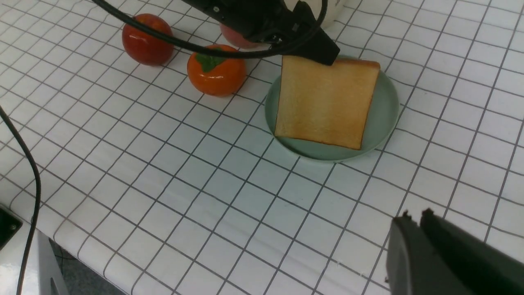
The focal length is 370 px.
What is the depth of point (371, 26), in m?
0.61
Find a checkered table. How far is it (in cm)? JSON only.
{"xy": [204, 163], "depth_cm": 52.9}
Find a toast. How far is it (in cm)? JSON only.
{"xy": [327, 102], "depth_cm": 49.1}
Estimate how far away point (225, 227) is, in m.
0.47
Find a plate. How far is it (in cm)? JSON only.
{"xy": [385, 110], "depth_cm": 51.9}
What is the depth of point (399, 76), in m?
0.56
